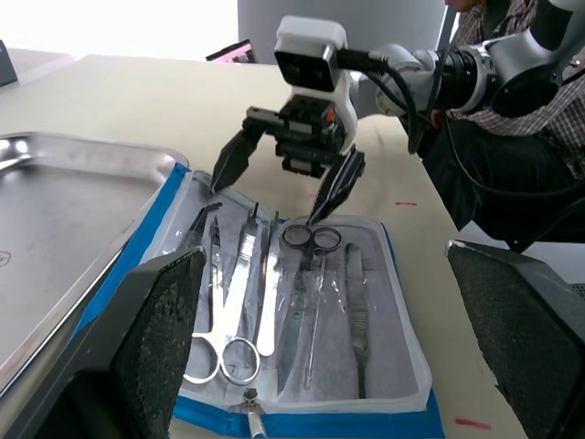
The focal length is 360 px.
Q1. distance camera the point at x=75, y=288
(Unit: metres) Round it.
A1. 0.23 m

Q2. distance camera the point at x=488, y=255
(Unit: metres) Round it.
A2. 0.08 m

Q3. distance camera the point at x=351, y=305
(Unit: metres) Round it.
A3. 0.23 m

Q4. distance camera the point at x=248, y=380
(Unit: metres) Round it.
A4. 0.18 m

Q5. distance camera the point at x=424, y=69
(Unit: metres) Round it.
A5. 0.33 m

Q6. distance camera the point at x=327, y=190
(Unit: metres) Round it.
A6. 0.24 m

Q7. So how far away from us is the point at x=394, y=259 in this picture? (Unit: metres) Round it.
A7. 0.26 m

